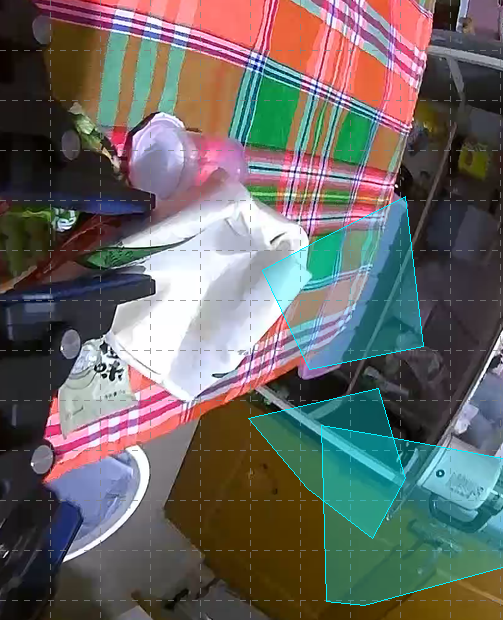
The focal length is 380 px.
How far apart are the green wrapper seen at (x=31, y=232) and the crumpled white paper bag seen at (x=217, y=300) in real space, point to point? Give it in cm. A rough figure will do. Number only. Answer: 7
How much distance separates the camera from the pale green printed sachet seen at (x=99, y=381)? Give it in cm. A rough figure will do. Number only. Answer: 19
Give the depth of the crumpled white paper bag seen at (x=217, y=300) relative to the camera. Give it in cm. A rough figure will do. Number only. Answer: 13
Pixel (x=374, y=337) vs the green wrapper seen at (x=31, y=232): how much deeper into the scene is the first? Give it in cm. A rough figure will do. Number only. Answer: 100
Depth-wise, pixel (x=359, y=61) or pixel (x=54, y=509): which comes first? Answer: pixel (x=54, y=509)
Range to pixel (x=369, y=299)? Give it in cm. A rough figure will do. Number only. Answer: 109
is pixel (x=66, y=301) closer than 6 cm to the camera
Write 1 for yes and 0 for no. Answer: 0
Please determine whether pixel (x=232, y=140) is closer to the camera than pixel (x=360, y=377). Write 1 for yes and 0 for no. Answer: 1
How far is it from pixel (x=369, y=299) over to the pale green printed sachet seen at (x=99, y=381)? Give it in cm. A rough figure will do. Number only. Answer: 100
